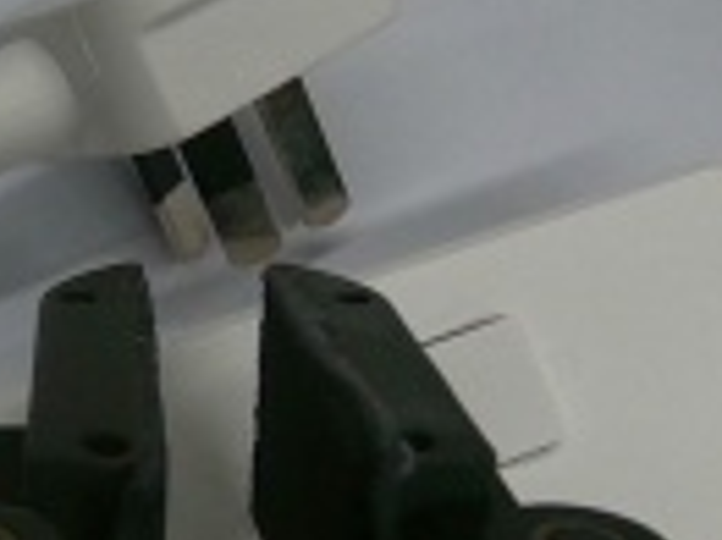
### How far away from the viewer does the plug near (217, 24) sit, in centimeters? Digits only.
11.5

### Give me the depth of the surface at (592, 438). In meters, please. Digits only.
0.124

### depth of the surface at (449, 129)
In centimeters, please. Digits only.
15.8

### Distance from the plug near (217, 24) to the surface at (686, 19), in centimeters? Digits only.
8.3

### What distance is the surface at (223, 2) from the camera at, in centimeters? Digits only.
11.5

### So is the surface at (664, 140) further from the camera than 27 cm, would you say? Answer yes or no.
no

